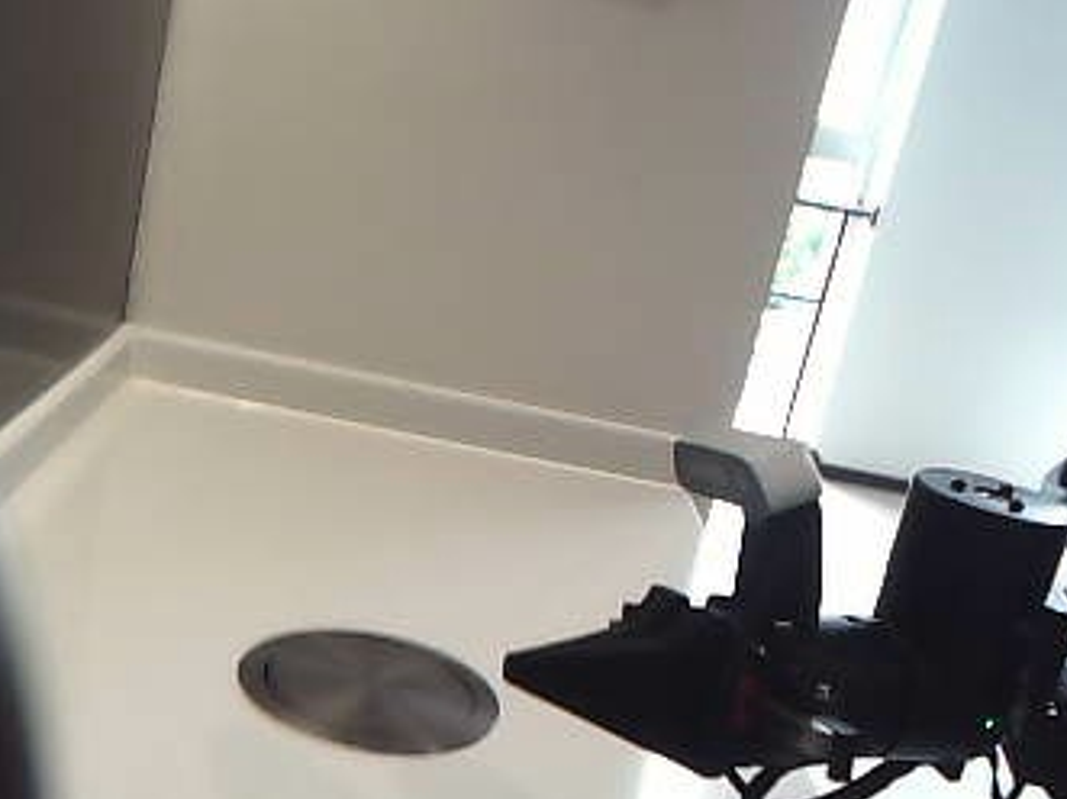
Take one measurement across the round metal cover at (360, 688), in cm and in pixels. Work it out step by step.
Actual span: about 15.8 cm
Endpoints: (243, 660), (491, 721)
Apparent span = sqrt((491 - 243)^2 + (721 - 660)^2) = 255 px
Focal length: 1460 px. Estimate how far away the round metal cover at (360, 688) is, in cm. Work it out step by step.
Depth = focal length * actual span / apparent span = 1460 * 15.8 / 255 = 90.5 cm
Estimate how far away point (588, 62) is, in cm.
128.8
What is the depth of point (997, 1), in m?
3.54
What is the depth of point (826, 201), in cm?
375.4
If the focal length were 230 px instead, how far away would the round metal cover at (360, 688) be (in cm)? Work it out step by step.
Depth = focal length * actual span / apparent span = 230 * 15.8 / 255 = 14.3 cm
